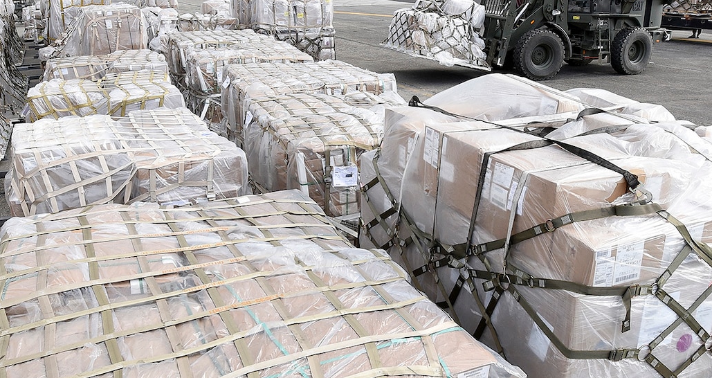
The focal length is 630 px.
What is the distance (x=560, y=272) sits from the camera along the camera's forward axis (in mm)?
2643

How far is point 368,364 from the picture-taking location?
2.25 meters

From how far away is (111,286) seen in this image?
2.69m

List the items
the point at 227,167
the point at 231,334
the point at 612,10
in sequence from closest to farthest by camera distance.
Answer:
the point at 231,334 → the point at 227,167 → the point at 612,10

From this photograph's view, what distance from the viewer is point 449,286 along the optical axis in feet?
11.3

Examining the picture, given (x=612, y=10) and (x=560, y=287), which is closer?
(x=560, y=287)

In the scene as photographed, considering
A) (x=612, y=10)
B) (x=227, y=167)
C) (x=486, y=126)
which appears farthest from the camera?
(x=612, y=10)

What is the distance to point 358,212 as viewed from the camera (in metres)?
5.17

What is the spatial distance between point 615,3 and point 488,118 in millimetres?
12737

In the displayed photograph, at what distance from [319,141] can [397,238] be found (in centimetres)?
130

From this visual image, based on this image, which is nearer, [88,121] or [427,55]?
[88,121]

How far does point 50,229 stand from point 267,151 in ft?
7.72

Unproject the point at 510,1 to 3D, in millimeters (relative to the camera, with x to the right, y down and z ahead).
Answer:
(3577, -4328, 14593)

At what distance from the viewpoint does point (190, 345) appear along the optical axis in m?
2.33

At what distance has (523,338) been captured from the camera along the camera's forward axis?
2895 mm

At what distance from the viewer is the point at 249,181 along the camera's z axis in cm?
575

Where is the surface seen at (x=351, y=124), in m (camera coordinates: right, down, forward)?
(-0.04, -0.54, 5.22)

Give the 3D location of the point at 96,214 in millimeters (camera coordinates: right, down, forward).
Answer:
(-1389, 134, 3385)

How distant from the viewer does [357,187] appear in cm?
495

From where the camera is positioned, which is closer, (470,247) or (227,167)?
(470,247)

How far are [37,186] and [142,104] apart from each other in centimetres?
225

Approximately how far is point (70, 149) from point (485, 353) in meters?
3.05

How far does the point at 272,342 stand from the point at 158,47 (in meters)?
9.83
